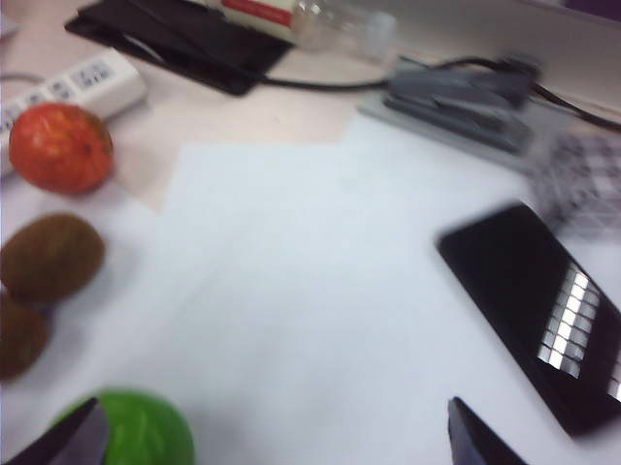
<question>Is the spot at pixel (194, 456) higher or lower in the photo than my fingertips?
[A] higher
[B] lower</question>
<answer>[B] lower</answer>
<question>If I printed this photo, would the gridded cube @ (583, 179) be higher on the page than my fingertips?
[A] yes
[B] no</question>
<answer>[A] yes</answer>
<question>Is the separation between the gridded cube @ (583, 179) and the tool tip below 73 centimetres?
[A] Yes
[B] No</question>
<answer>[A] Yes</answer>
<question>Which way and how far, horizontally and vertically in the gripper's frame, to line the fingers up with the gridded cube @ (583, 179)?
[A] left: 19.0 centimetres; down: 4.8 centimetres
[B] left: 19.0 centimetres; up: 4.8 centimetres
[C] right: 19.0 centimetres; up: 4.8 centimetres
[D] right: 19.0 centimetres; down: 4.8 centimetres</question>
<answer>[D] right: 19.0 centimetres; down: 4.8 centimetres</answer>
